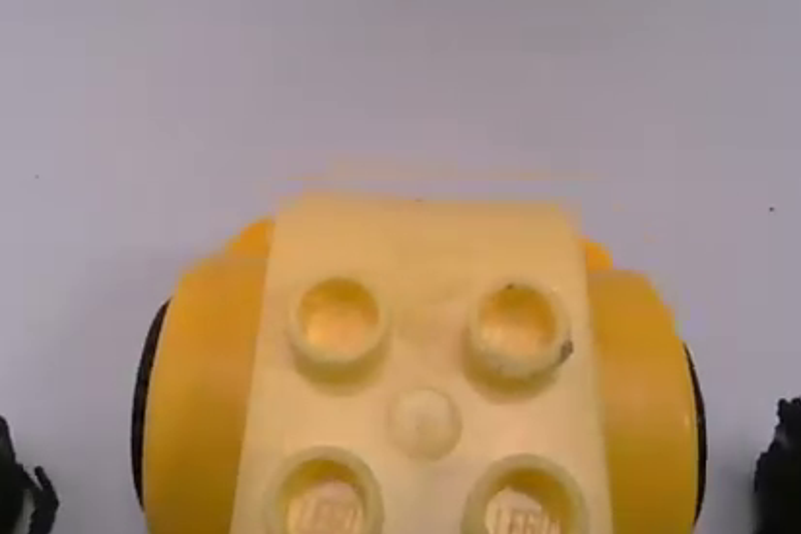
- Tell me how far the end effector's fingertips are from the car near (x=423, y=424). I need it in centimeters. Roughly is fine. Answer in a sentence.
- It's 3 centimeters.
